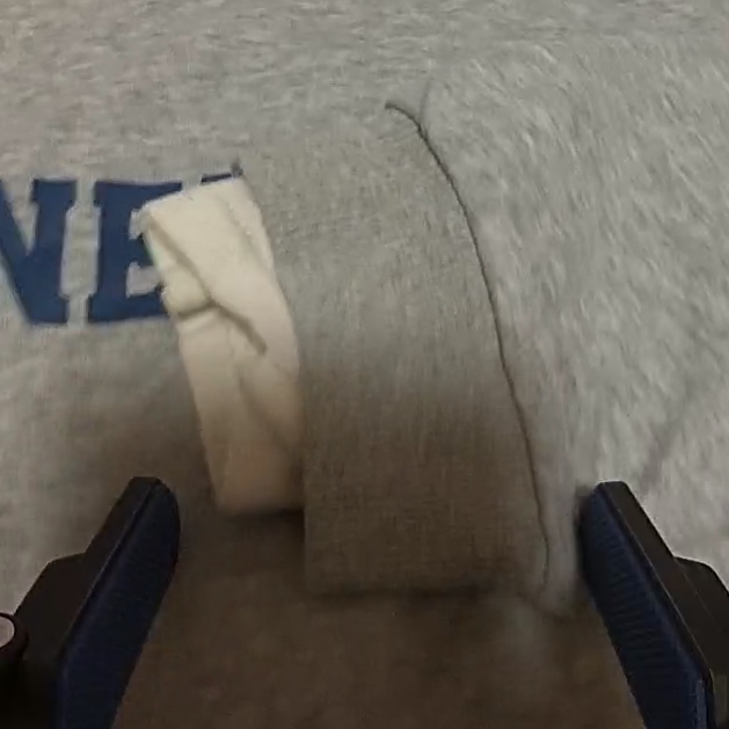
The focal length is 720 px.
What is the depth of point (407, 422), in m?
0.115
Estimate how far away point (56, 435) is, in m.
0.116
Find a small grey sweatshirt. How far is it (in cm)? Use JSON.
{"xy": [37, 70], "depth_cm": 15.7}
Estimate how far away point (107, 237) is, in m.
0.137
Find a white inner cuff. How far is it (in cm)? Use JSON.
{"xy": [235, 373], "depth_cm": 12.0}
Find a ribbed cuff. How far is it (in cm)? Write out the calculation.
Position in the image: (396, 394)
Opposite edges: (299, 372), (502, 343)
Span in pixels = sqrt((502 - 299)**2 + (372 - 343)**2) = 205 px
True span ~ 3.5 cm
Distance = focal length * true span / span in pixels = 720 * 3.5 / 205 = 12.3 cm
